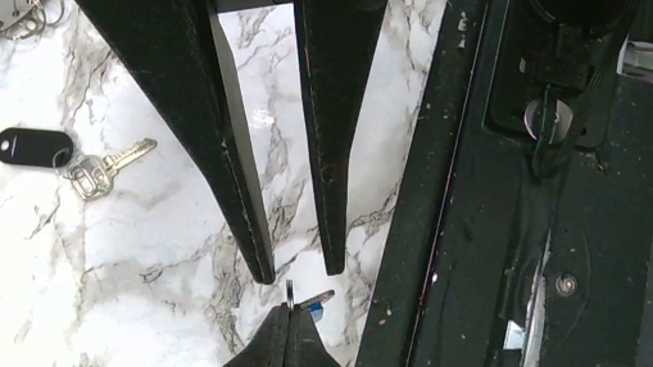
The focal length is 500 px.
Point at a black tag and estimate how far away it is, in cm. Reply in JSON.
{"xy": [19, 148], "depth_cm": 28.9}
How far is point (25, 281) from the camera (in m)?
0.280
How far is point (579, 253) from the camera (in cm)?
28.8
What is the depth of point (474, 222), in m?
0.294
